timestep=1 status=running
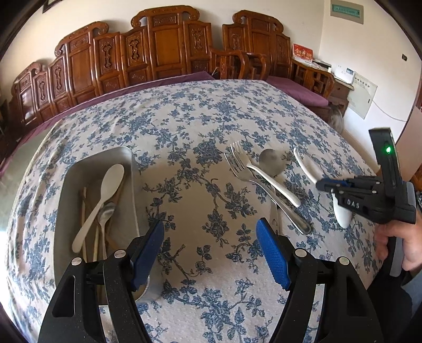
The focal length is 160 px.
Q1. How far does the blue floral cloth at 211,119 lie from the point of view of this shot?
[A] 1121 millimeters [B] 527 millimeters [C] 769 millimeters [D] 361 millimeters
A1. D

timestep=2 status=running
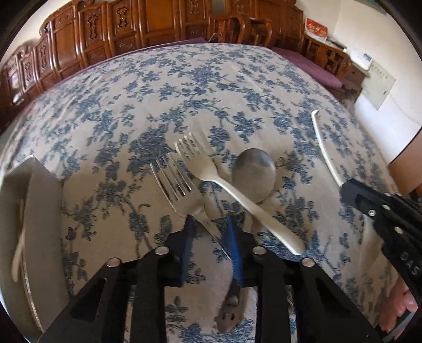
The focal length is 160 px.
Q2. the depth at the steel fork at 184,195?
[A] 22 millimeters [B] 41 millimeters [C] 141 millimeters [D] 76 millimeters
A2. C

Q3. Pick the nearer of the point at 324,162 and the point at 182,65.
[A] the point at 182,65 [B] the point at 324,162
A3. B

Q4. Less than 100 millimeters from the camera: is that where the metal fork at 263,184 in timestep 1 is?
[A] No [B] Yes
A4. A

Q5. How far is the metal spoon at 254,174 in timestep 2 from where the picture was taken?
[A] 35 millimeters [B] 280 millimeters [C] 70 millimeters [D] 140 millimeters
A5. D

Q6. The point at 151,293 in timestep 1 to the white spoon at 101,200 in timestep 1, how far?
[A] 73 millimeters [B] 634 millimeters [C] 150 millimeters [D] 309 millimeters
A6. C

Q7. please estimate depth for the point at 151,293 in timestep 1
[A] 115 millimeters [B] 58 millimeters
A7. A

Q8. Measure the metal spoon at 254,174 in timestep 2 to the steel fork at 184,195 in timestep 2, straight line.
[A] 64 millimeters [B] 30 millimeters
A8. A

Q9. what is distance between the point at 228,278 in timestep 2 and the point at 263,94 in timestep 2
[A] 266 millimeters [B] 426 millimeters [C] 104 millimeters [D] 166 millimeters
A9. A

